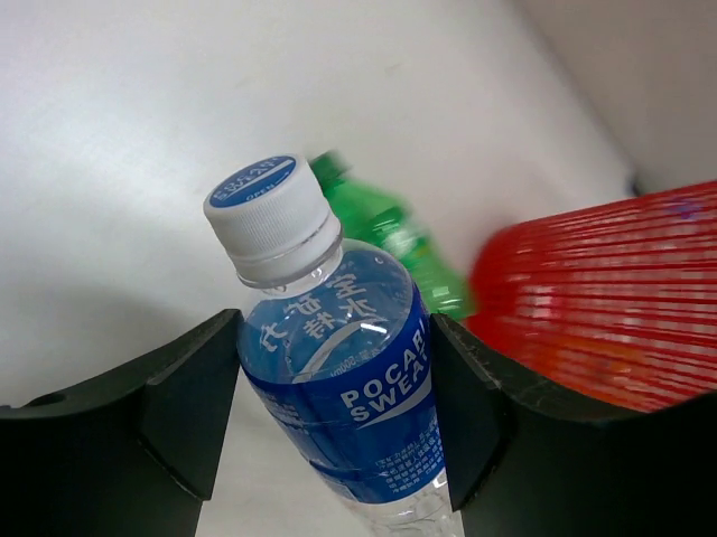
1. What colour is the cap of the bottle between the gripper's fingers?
The cap is white, with a blue sticker on top.
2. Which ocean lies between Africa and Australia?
The Indian Ocean lies between Africa and Australia.
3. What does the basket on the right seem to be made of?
It seems to be made of plastic.
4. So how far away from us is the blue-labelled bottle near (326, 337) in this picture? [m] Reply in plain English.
The blue-labelled bottle near (326, 337) sits about 0.115 m away.
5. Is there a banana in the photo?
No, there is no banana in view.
